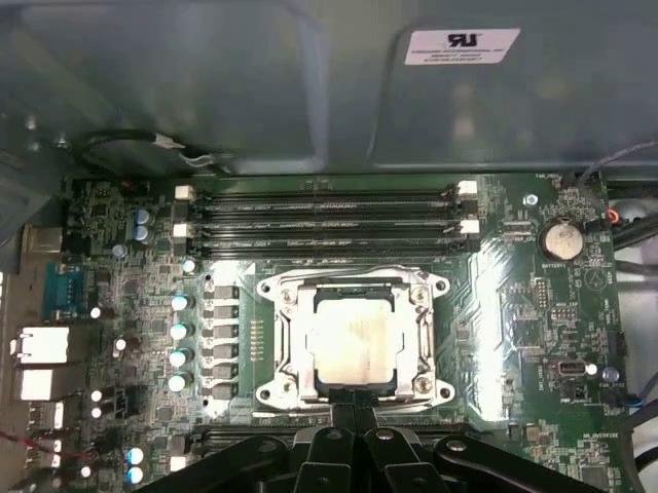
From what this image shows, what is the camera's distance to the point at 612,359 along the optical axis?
21.6cm

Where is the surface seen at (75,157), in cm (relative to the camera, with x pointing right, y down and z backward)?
(-11.6, -4.3, -18.4)

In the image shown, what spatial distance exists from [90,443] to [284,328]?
120 mm

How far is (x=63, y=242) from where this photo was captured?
20.6cm

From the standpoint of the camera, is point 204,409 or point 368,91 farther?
point 204,409

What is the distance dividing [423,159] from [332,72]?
94 millimetres

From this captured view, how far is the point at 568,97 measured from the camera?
151 millimetres

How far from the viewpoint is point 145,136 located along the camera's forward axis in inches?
7.19

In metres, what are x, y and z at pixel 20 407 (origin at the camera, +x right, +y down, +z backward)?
(-0.151, 0.076, -0.196)

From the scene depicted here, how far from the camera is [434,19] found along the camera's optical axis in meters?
0.110

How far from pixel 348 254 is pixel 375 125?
0.246 ft

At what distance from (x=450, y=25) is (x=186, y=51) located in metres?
0.080

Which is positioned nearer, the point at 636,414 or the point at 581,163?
the point at 636,414

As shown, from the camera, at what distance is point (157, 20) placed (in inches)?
4.42

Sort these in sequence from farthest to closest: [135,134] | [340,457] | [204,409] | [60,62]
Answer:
[204,409]
[135,134]
[60,62]
[340,457]

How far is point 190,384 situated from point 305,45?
178mm

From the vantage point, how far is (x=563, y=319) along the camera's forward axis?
0.720 feet

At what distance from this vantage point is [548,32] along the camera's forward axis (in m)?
0.115

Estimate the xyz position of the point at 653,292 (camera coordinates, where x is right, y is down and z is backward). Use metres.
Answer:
(0.190, 0.024, -0.235)

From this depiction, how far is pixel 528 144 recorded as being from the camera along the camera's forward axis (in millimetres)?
196

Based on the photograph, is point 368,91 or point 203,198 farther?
point 203,198

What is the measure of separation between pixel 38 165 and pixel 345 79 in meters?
0.137

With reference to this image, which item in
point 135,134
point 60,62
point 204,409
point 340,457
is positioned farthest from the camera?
point 204,409
